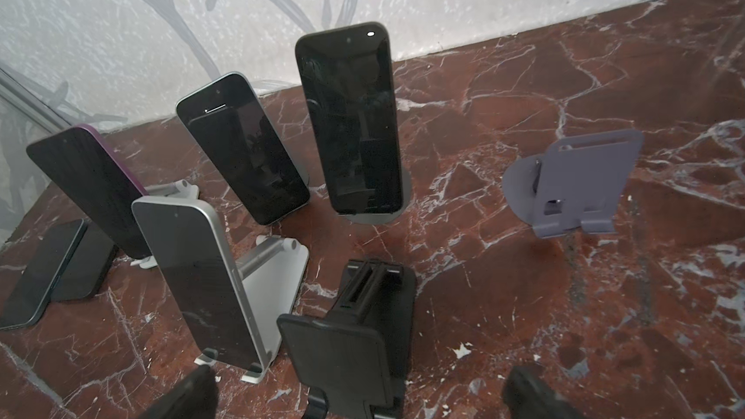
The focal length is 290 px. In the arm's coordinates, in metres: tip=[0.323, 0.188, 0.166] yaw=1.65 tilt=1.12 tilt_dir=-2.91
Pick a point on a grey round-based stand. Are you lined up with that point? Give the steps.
Grey round-based stand: pixel (366, 221)
Where the gripper would land if it went straight down: (418, 413)
Offset right in the image ≈ -0.033 m
Offset up in the image ≈ 0.163 m
Image right, in the arm's axes = (cos(yaw), sin(yaw)) = (cos(1.65), sin(1.65)) = (-0.079, 0.997)
Image up, in the arm's axes = (-sin(yaw), cos(yaw)) = (-0.997, -0.079)
Move = offset right × image right + offset up × image up = -0.033 × (-0.079, 0.997) + 0.163 × (-0.997, -0.079) = (-0.160, -0.046) m
Goal = tip + move = (0.323, 0.188) + (-0.160, -0.046) = (0.163, 0.142) m
Distance to move = √((-0.160)² + (-0.046)²) = 0.166 m
Lined up (within 0.02 m)? 0.166 ≥ 0.02, so no
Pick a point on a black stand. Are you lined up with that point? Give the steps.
Black stand: pixel (349, 349)
Where the gripper would land if it went straight down: (418, 413)
Offset right in the image ≈ -0.023 m
Offset up in the image ≈ 0.024 m
Image right, in the arm's axes = (cos(yaw), sin(yaw)) = (cos(1.65), sin(1.65)) = (-0.079, 0.997)
Image up, in the arm's axes = (-sin(yaw), cos(yaw)) = (-0.997, -0.079)
Move = offset right × image right + offset up × image up = -0.023 × (-0.079, 0.997) + 0.024 × (-0.997, -0.079) = (-0.022, -0.025) m
Goal = tip + move = (0.323, 0.188) + (-0.022, -0.025) = (0.301, 0.163) m
Distance to move = √((-0.022)² + (-0.025)²) = 0.033 m
Lined up (within 0.02 m)? 0.033 ≥ 0.02, so no
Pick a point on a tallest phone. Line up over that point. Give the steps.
Tallest phone: pixel (343, 57)
Where the gripper would land if it went straight down: (418, 413)
Offset right in the image ≈ -0.008 m
Offset up in the image ≈ 0.195 m
Image right, in the arm's axes = (cos(yaw), sin(yaw)) = (cos(1.65), sin(1.65)) = (-0.079, 0.997)
Image up, in the arm's axes = (-sin(yaw), cos(yaw)) = (-0.997, -0.079)
Move = offset right × image right + offset up × image up = -0.008 × (-0.079, 0.997) + 0.195 × (-0.997, -0.079) = (-0.194, -0.023) m
Goal = tip + move = (0.323, 0.188) + (-0.194, -0.023) = (0.129, 0.165) m
Distance to move = √((-0.194)² + (-0.023)²) = 0.195 m
Lined up before the move (within 0.02 m)? 0.195 ≥ 0.02, so no
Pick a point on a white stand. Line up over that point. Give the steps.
White stand: pixel (182, 189)
Where the gripper would land if it went straight down: (418, 413)
Offset right in the image ≈ -0.287 m
Offset up in the image ≈ 0.250 m
Image right, in the arm's axes = (cos(yaw), sin(yaw)) = (cos(1.65), sin(1.65)) = (-0.079, 0.997)
Image up, in the arm's axes = (-sin(yaw), cos(yaw)) = (-0.997, -0.079)
Move = offset right × image right + offset up × image up = -0.287 × (-0.079, 0.997) + 0.250 × (-0.997, -0.079) = (-0.227, -0.306) m
Goal = tip + move = (0.323, 0.188) + (-0.227, -0.306) = (0.096, -0.118) m
Distance to move = √((-0.227)² + (-0.306)²) = 0.381 m
Lined up before the move (within 0.02 m)? 0.381 ≥ 0.02, so no
